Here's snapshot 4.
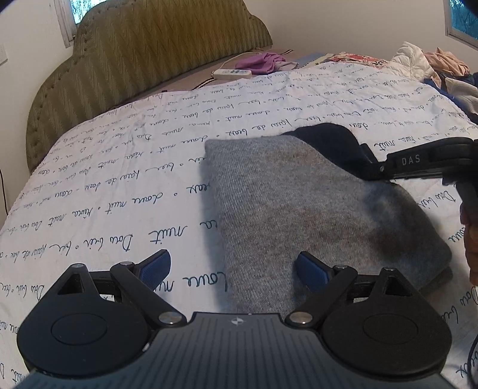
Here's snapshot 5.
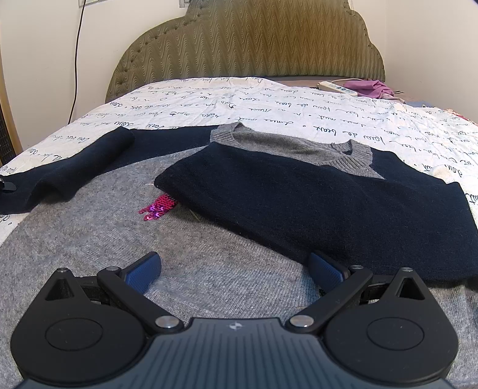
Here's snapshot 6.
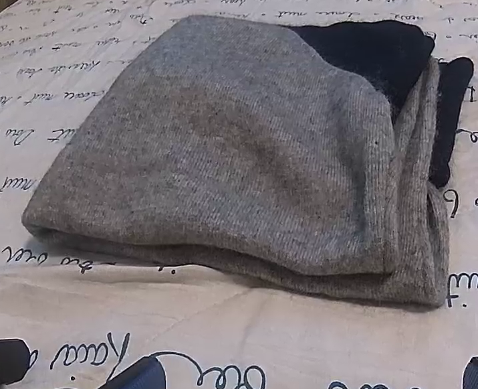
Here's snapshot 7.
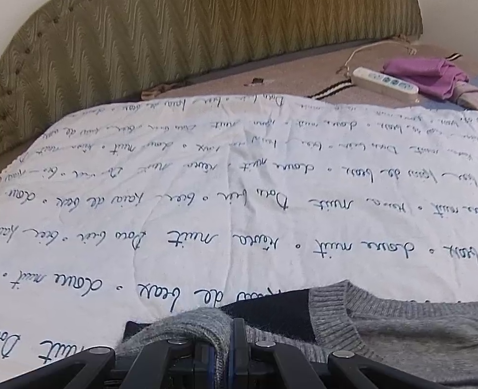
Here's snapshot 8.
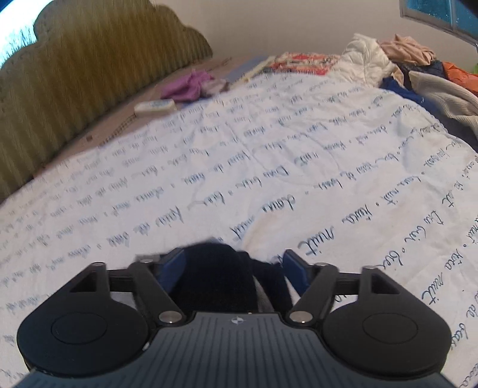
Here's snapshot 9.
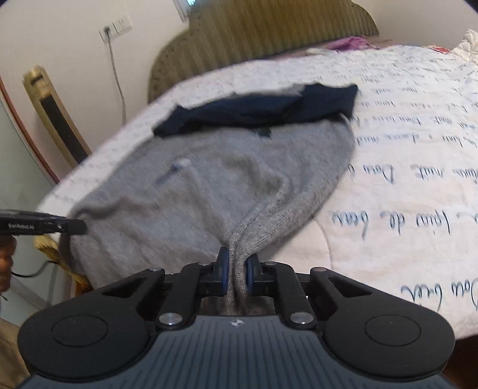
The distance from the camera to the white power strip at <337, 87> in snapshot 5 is 80 cm.
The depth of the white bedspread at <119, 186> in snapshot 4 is 31 cm.
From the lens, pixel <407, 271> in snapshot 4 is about 14 cm away.
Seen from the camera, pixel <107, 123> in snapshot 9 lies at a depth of 102 cm.
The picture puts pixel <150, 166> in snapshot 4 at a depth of 34 cm.
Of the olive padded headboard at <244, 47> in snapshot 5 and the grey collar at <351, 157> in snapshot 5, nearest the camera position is the grey collar.
